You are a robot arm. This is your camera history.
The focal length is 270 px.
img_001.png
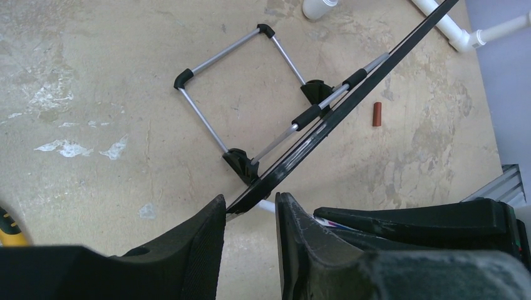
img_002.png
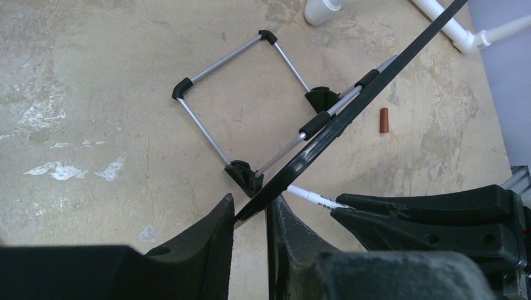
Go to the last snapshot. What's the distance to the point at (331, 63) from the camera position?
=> 39.4 cm
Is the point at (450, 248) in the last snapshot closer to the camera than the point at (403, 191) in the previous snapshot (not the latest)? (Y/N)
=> Y
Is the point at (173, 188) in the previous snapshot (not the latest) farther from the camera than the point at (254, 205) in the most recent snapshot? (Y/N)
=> Y
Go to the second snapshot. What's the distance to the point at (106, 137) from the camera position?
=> 24.8 cm
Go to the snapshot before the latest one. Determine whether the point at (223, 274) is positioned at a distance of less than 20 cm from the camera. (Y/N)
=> N
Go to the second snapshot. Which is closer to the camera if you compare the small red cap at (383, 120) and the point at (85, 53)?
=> The point at (85, 53)
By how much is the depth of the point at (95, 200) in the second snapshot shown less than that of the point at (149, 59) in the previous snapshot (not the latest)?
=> 4.9 cm
